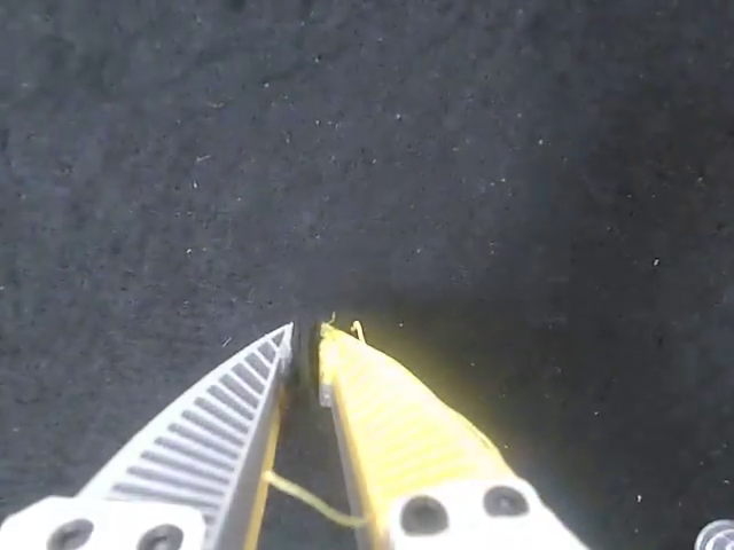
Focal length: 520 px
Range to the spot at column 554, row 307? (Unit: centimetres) 14.7cm
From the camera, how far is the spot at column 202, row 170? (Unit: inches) 5.3in
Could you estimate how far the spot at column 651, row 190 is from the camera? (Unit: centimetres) 14.4cm
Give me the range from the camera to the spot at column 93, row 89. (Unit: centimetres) 13.2cm
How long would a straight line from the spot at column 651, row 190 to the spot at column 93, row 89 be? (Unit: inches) 5.9in
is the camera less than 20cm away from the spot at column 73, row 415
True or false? true
